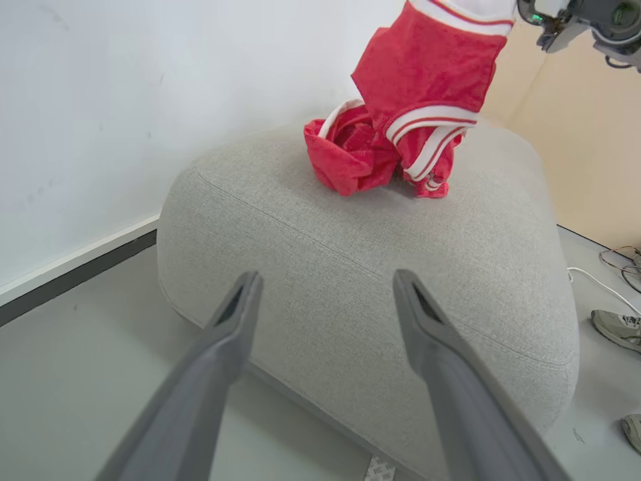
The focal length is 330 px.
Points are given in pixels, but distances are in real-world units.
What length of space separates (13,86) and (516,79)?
5.245ft

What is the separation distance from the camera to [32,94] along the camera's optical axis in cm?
41.2

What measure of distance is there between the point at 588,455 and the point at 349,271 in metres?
0.693

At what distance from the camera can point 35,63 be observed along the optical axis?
15.71 inches

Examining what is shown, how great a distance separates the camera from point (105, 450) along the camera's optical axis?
404 millimetres

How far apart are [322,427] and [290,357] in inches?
7.81

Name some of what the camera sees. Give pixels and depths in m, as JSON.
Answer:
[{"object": "large light-grey upholstered seat", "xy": [326, 241], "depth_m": 0.368}]

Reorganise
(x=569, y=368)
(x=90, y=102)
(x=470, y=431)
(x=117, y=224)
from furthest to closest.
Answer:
(x=117, y=224) → (x=90, y=102) → (x=569, y=368) → (x=470, y=431)

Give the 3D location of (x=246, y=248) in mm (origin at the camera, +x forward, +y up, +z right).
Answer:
(385, -10, -86)

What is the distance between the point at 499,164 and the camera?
627mm

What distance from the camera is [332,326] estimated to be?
1.188 feet

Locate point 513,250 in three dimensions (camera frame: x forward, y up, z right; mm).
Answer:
(406, -13, 243)

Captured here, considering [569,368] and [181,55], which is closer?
[569,368]

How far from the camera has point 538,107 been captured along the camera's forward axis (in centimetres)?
135.5

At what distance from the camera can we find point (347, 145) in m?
0.410

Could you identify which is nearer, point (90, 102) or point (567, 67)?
point (90, 102)

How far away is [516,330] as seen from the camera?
0.326m

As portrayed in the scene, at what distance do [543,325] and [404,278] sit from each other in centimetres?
33.0
